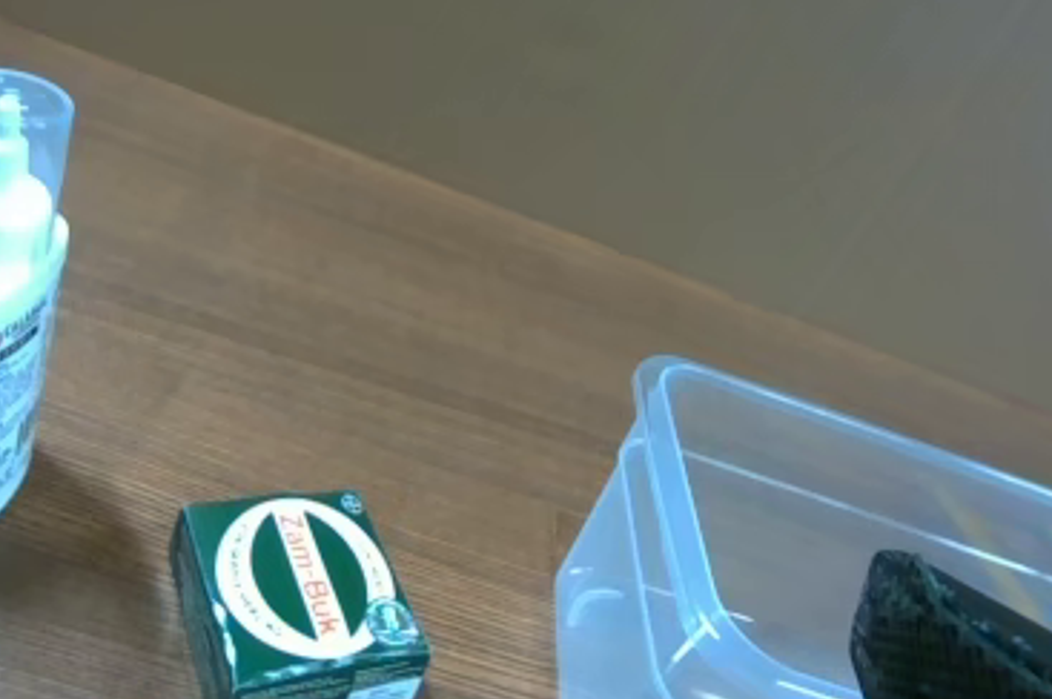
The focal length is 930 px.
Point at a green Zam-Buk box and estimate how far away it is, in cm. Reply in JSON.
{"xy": [308, 640], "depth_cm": 25.9}
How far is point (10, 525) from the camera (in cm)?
28.8
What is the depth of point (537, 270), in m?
0.571
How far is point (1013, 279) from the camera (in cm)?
61.8
